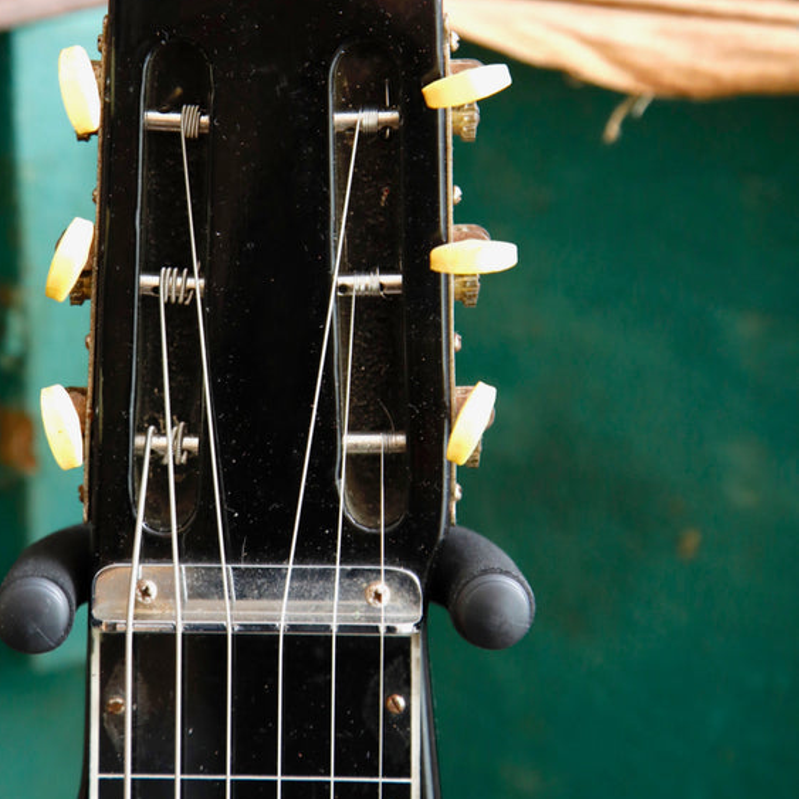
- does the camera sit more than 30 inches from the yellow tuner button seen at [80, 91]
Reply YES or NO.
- NO.
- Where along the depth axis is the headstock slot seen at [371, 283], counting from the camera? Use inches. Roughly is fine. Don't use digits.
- Sixteen inches.
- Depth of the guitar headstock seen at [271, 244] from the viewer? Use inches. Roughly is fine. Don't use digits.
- Sixteen inches.
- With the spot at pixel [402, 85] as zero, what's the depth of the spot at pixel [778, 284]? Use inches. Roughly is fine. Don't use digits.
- Four inches.
